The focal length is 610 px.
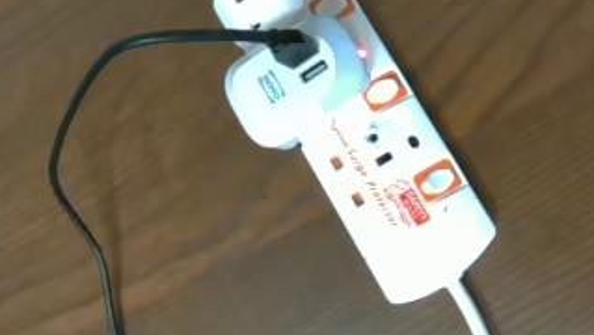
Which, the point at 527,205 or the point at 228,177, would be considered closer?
the point at 527,205

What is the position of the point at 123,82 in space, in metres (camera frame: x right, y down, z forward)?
(-0.112, -0.054, 0.386)

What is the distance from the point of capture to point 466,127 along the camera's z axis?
33.4 cm

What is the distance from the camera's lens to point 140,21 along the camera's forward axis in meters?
0.385

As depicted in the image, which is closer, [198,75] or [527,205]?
[527,205]

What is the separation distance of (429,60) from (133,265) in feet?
0.714

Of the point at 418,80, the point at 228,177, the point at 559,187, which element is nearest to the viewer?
the point at 559,187

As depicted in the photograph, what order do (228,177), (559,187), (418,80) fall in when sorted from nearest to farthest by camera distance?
(559,187) < (418,80) < (228,177)

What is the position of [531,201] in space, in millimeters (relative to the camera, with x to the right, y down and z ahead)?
(122, 18, 323)

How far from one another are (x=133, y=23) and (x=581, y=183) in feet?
0.914

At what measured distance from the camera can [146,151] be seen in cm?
38.0

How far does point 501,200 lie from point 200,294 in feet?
0.599

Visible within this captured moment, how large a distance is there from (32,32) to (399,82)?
0.829 ft

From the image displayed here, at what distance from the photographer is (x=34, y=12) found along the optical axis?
1.333 ft

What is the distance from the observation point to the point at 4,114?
408mm

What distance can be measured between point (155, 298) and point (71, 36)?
0.598 feet

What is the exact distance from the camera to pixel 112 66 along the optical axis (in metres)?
0.389

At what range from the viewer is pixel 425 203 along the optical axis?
31.1 centimetres

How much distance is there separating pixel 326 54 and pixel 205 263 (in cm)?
15.1

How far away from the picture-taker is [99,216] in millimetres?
386

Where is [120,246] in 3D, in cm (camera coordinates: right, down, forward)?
(-11.5, 5.1, 38.2)

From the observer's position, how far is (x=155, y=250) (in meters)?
0.375

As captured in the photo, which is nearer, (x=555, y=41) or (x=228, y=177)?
(x=555, y=41)
